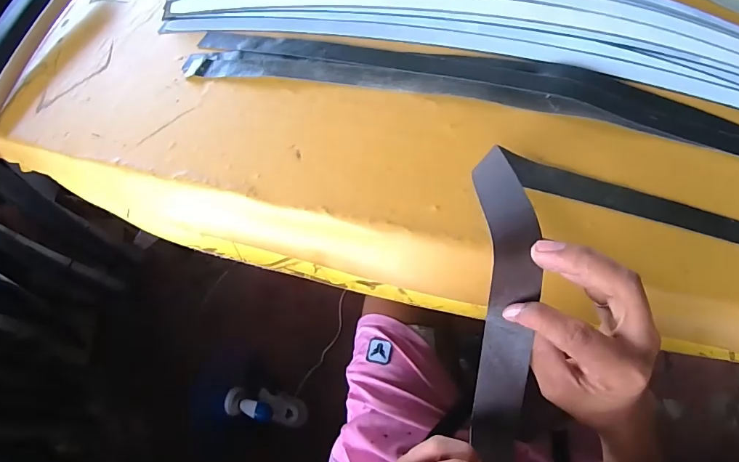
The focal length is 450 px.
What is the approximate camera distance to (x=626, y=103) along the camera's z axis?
1.393 feet

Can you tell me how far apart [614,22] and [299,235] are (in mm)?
442

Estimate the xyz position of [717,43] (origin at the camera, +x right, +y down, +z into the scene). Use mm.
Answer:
(427, -252, 405)

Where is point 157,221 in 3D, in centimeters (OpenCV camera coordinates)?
(-26.4, -1.2, 50.7)

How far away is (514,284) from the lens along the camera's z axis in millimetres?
240

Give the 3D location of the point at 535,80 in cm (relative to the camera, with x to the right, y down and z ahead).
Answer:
(17.8, -17.1, 45.4)

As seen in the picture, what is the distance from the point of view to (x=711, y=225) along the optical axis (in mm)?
361

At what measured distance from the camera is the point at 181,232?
19.50 inches

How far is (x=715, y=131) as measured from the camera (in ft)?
1.295

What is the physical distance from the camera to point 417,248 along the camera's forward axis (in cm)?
41.7

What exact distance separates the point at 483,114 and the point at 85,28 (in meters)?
0.722

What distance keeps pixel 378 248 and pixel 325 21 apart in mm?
303

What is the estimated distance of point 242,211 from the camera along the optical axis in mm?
463

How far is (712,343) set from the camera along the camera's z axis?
13.51 inches

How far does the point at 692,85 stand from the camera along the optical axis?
411 millimetres

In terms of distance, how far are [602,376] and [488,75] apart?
36.2 cm
